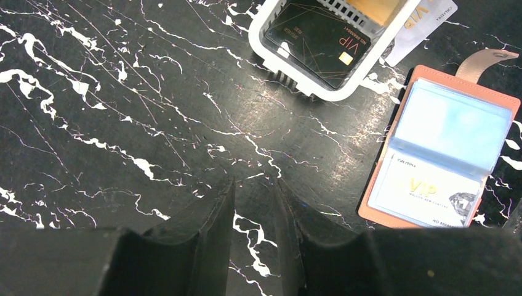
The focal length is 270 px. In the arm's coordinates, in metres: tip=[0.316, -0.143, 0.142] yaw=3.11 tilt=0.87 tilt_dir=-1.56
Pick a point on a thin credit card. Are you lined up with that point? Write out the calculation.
Thin credit card: pixel (423, 193)
Going straight down, the gripper lands at: (259, 167)
Offset right in the picture ≈ 0.159 m
Offset up in the picture ≈ -0.023 m
Picture right, in the arm's axes = (cos(yaw), sin(yaw)) = (cos(3.11), sin(3.11)) = (-1.000, 0.032)
Picture up, in the arm's axes = (-sin(yaw), cos(yaw)) = (-0.032, -1.000)
Move = offset right * picture right + offset up * picture up = 0.159 * (-1.000, 0.032) + (-0.023) * (-0.032, -1.000) = (-0.158, 0.028) m
Goal = tip + move = (0.316, -0.143) + (-0.158, 0.028) = (0.158, -0.115) m
Length of the move = sqrt((-0.158)^2 + 0.028^2) = 0.160 m
Lined up (within 0.02 m)? 0.160 >= 0.02, so no
